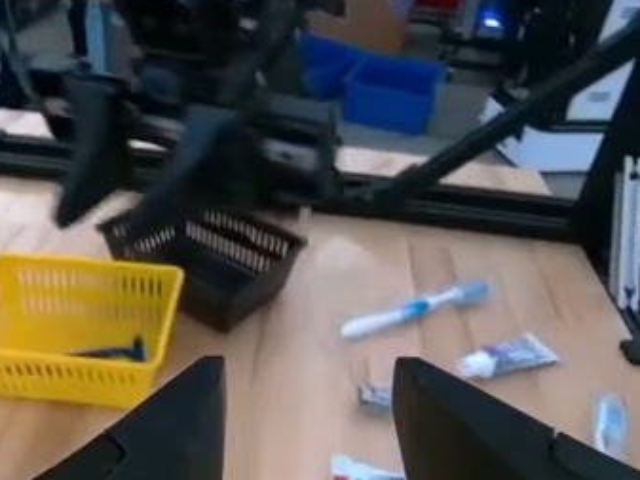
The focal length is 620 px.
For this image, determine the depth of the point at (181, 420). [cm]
It's 7.7 cm away.
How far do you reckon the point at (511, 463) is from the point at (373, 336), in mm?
That's roughly 462 mm.
